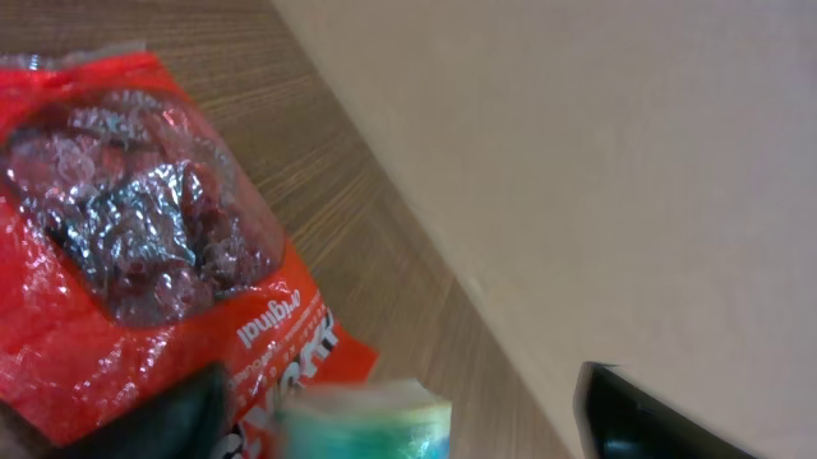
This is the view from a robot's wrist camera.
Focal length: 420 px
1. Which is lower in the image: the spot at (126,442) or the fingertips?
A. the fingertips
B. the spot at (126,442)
B.
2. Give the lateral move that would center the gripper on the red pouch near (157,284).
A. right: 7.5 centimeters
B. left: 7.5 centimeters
B.
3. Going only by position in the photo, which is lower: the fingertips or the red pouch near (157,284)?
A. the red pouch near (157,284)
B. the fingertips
B.
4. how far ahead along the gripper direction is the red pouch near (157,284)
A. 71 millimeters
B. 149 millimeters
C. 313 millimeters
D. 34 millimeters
D.
